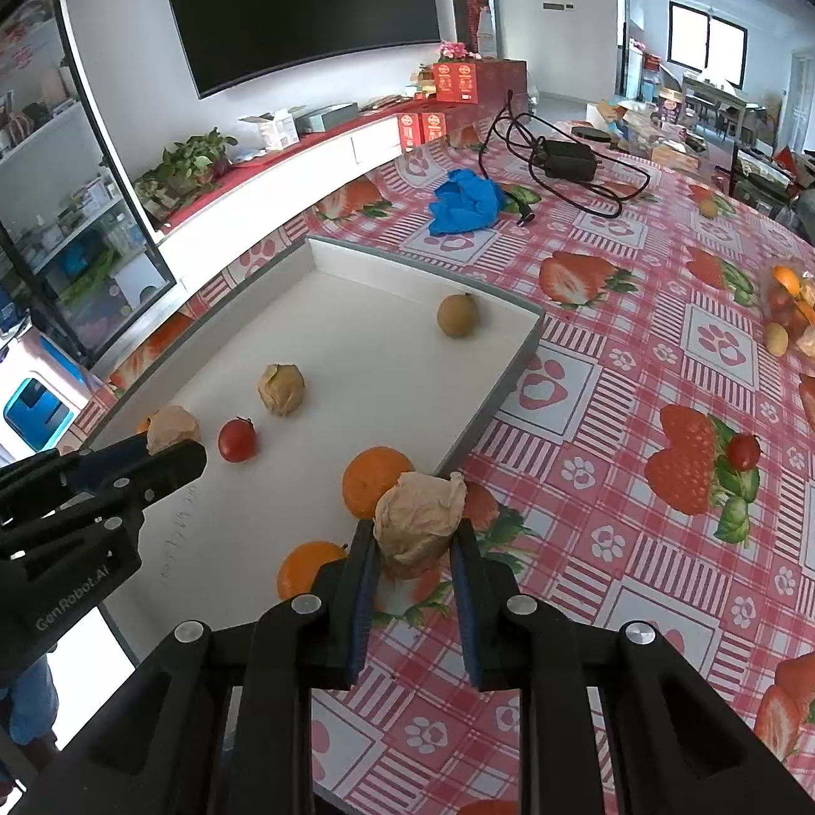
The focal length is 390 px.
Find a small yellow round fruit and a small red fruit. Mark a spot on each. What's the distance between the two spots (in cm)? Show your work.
Small yellow round fruit: pixel (458, 311), depth ~ 23.5 cm
Small red fruit: pixel (238, 439), depth ~ 20.1 cm
Gap in the image plane ~ 14.9 cm
Depth gap = 23.5 - 20.1 = 3.4 cm
Distance = sqrt(gap in the image plane**2 + depth gap**2) = sqrt(14.9**2 + 3.4**2) = 15.3 cm
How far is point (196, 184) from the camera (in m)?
1.180
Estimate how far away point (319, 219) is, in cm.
33.1
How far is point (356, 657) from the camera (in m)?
0.067
